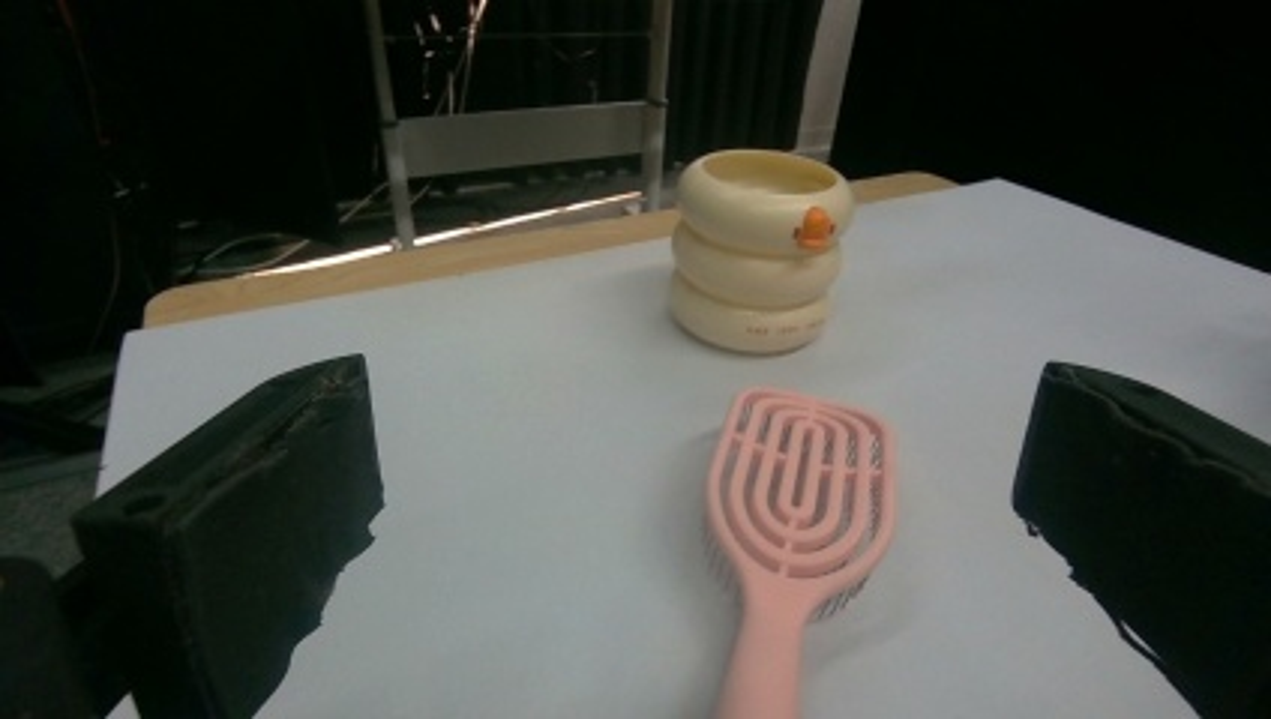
Considering only the image's vertical axis, to reach the pink hairbrush, which way does the cream ribbed cup need to move? Down.
Is the cream ribbed cup narrow enough to fit between fingers that open to 0.048 metres? Yes or no? No.
